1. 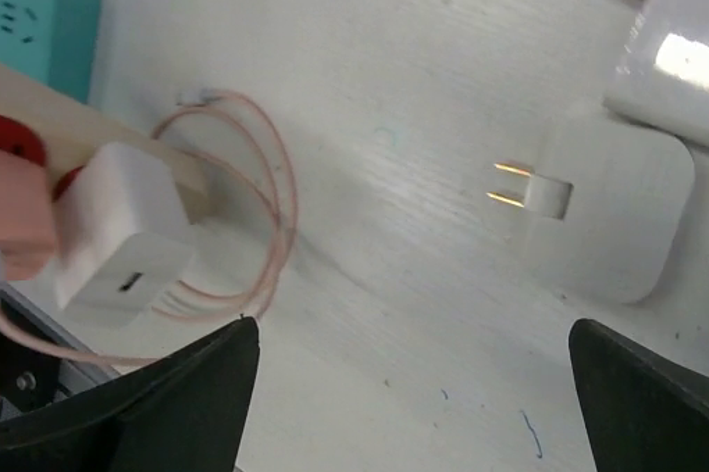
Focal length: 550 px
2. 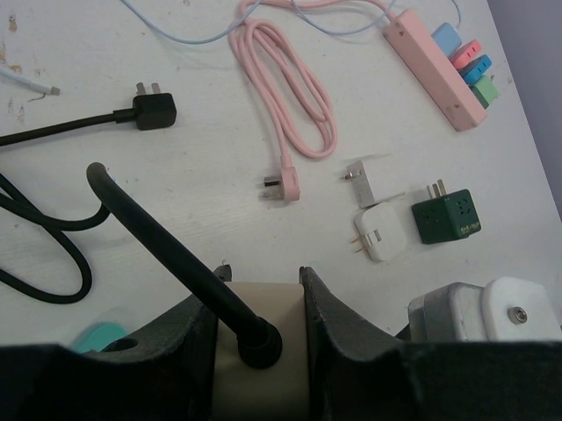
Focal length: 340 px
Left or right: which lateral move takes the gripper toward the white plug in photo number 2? right
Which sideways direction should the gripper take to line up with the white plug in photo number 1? right
